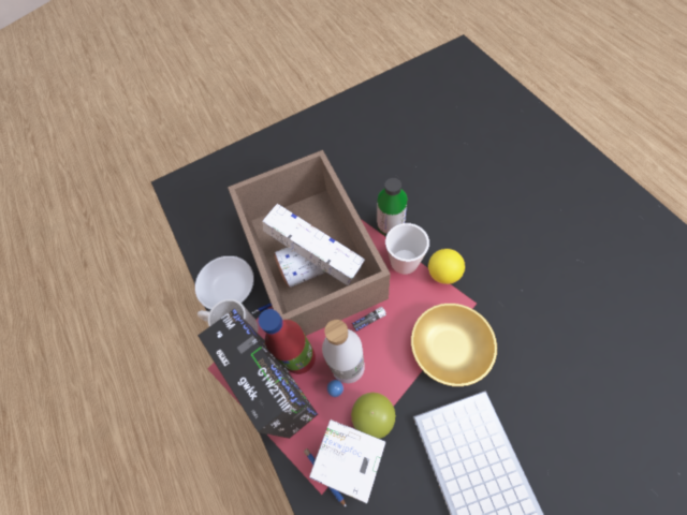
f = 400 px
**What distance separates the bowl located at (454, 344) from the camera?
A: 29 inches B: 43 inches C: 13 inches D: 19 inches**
A

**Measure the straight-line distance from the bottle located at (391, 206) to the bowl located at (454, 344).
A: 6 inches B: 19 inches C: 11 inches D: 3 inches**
C

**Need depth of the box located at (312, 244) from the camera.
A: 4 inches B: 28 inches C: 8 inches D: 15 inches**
B

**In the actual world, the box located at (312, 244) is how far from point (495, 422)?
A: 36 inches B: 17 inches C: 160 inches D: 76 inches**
B

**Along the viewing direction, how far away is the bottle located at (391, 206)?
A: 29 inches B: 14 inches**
A

